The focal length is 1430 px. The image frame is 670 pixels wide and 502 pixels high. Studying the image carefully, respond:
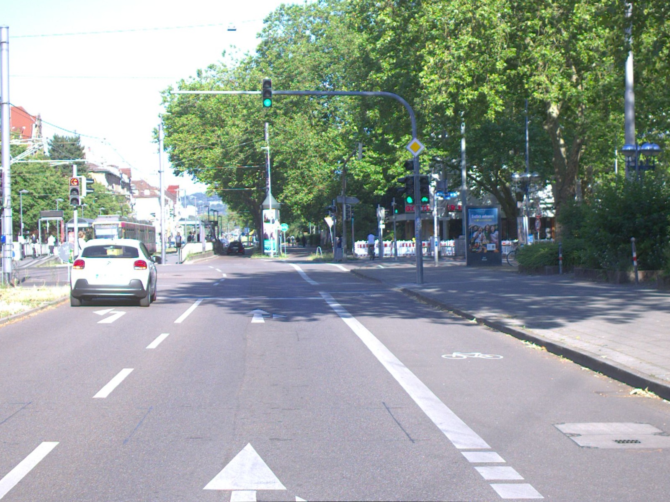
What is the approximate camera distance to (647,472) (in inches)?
392

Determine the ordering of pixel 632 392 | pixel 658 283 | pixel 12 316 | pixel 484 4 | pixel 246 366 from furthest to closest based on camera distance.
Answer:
pixel 484 4, pixel 658 283, pixel 12 316, pixel 246 366, pixel 632 392

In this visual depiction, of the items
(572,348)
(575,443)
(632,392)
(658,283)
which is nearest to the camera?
(575,443)

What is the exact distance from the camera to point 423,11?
6560 cm

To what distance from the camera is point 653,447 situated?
37.0ft

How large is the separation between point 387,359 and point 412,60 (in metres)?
40.6

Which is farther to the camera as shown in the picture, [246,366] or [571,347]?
[571,347]

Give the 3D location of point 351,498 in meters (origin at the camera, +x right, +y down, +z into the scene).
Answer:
(0.10, 1.51, 8.80)

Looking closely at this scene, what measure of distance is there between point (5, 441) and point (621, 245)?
2686 cm

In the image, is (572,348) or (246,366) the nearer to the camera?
(246,366)

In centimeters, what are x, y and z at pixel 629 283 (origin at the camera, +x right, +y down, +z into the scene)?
(725, 79, 3534)

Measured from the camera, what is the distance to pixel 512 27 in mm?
53772

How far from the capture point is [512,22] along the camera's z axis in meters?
57.6

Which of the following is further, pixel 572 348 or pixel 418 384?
pixel 572 348

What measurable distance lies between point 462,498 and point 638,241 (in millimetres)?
28143

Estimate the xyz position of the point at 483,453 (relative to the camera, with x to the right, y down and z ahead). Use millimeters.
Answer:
(1115, 1514, 10806)

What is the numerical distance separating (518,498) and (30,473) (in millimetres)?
3350

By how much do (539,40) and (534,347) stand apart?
35.4 meters

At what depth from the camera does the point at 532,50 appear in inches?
2191

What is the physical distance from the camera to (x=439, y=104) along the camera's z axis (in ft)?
181

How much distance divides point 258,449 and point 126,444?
3.45ft

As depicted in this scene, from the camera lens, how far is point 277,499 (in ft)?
28.7

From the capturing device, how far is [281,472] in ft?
32.5
